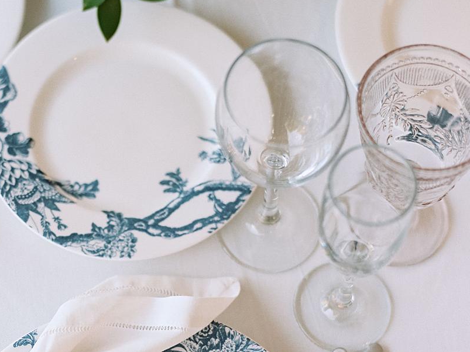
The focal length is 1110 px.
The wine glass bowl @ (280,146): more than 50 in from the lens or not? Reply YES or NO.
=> NO
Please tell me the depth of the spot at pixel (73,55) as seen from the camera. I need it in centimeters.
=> 82.4 cm
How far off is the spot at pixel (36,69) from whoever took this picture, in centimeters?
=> 81.7 cm
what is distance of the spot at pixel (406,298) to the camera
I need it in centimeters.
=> 77.7 cm
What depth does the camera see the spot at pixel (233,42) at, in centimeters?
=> 82.5 cm
